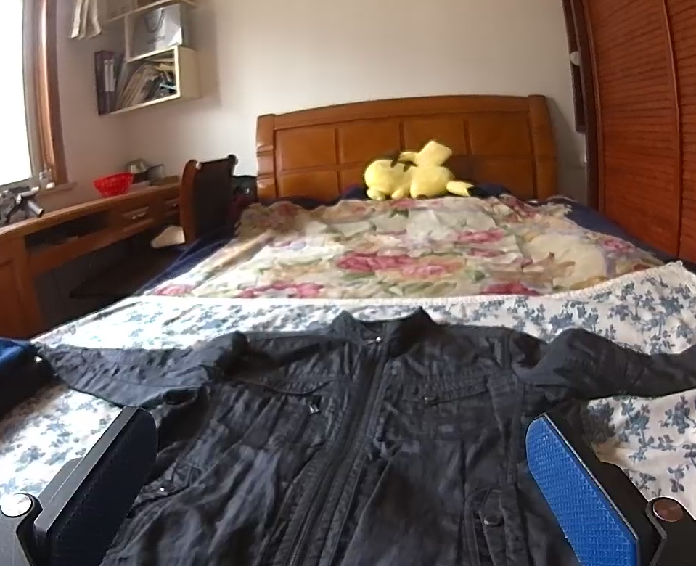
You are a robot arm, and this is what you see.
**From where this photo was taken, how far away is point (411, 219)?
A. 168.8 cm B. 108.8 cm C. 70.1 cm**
A

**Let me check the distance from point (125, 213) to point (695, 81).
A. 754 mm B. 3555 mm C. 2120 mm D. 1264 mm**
C

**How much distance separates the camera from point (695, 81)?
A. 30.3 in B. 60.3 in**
A

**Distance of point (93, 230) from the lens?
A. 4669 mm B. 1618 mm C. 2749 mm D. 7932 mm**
B

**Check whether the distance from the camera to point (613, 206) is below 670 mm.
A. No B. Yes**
A

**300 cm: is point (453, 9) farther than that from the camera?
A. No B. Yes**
A

